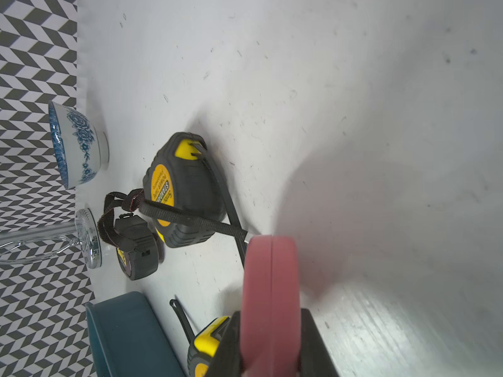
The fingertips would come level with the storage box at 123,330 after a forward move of 10.2cm.
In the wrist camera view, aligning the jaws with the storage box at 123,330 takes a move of 17.1cm to the left and 16.8cm down.
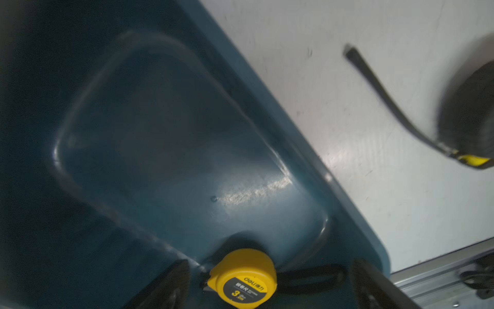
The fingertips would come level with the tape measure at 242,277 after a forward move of 2.9cm.
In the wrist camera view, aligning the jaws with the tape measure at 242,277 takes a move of 1.4cm to the left and 6.4cm down.
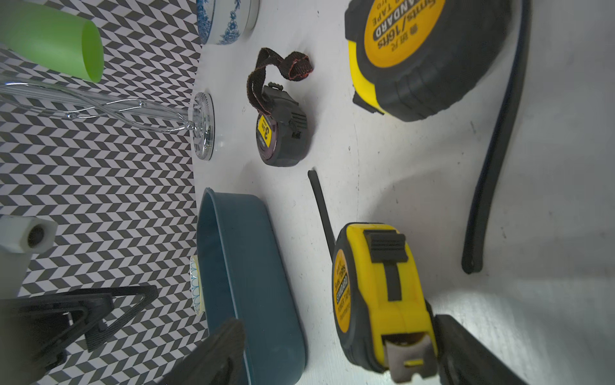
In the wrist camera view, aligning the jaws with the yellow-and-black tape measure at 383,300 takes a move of 1.8cm to the right and 1.9cm up.
